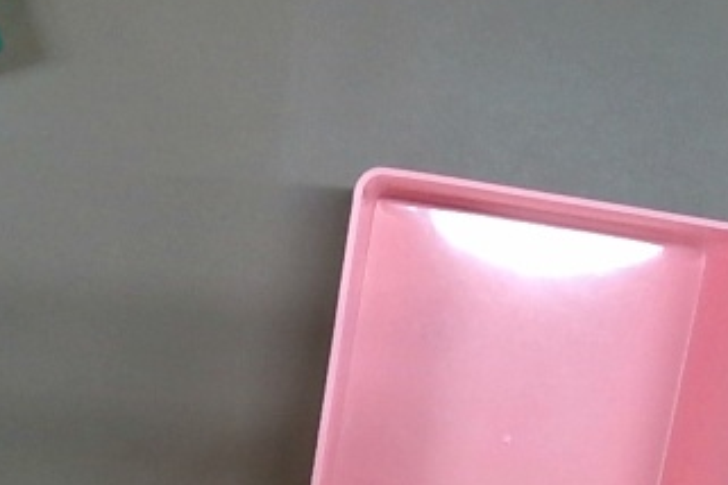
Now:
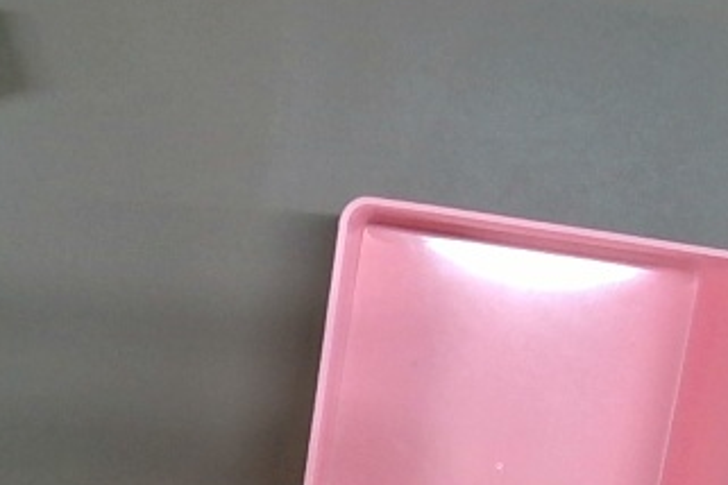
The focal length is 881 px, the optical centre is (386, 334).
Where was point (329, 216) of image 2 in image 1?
[343, 189]
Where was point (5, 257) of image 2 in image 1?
[21, 227]
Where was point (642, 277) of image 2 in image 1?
[651, 253]
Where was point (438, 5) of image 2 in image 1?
out of view
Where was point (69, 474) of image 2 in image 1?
[82, 443]
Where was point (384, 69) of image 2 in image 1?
[397, 44]
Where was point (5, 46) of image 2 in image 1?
[23, 18]
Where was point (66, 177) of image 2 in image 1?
[82, 149]
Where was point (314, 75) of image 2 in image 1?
[328, 50]
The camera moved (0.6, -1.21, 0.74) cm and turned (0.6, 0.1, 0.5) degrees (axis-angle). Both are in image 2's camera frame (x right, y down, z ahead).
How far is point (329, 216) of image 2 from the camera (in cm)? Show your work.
Match in image 1: (343, 189)
Lens distortion: small
Corrected for the turn = (343, 189) rotated by (-0.6, -0.1, -0.5) degrees = (340, 199)
Shift in y = 199 - 216 = -17 px
Pixels from centre = 199 - 334 = -135 px
Depth = (focal length * move down - pixels from centre * move ahead) / shift = (881 * (-1.21) - (-135) * 0.74) / (-17) = (-1066.01 - (-99.9)) / (-17) = -966.11 / (-17) = 56.8 cm
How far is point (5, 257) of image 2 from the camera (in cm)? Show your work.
Match in image 1: (21, 227)
Lens distortion: small
Corrected for the turn = (21, 227) rotated by (-0.6, -0.1, -0.5) degrees = (19, 239)
Shift in y = 239 - 257 = -18 px
Pixels from centre = 239 - 334 = -95 px
Depth = (focal length * move down - pixels from centre * move ahead) / shift = (881 * (-1.21) - (-95) * 0.74) / (-18) = (-1066.01 - (-70.3)) / (-18) = -995.71 / (-18) = 55.3 cm
